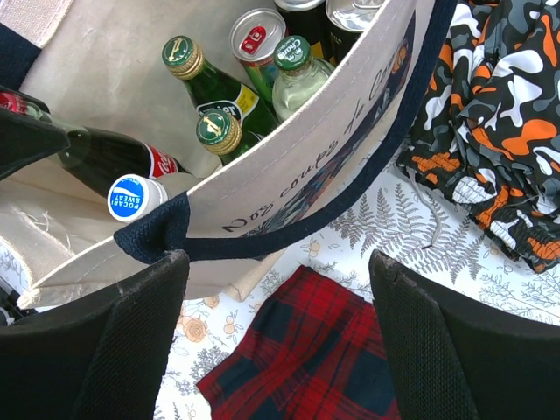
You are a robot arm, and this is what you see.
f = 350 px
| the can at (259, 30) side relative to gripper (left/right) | left |
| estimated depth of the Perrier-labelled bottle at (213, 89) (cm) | 28 |
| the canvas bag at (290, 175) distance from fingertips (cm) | 6 |
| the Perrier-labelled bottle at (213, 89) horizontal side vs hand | left |
